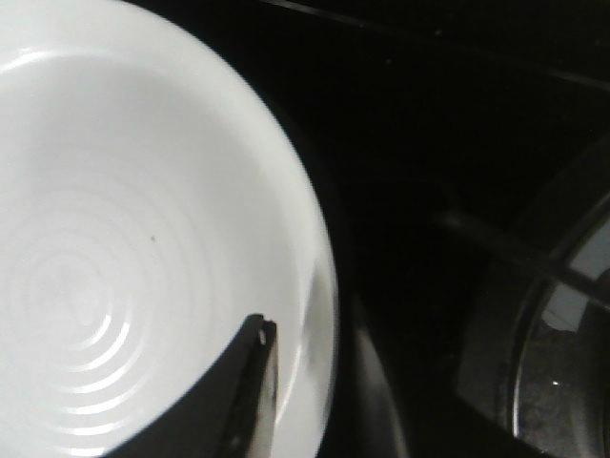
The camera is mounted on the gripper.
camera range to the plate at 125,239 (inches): 5.9
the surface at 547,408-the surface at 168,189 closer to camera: surface at 547,408
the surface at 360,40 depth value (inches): 5.6
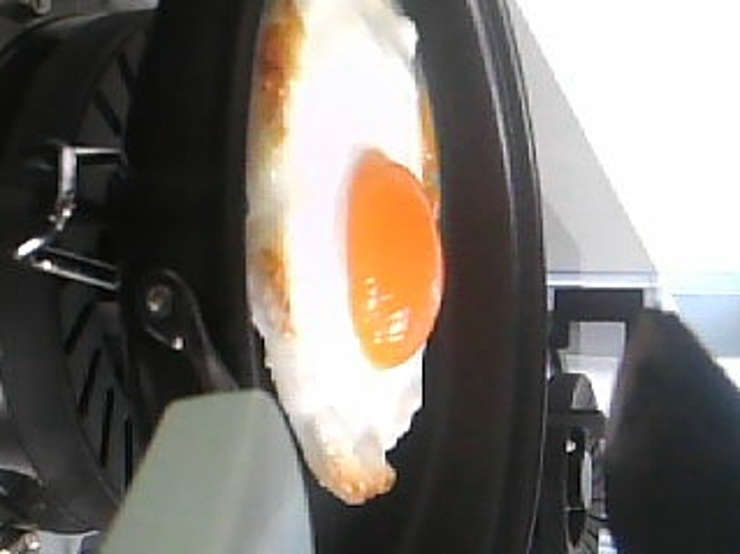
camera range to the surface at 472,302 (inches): 11.5
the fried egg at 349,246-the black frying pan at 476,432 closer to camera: fried egg
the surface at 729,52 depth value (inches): 28.6
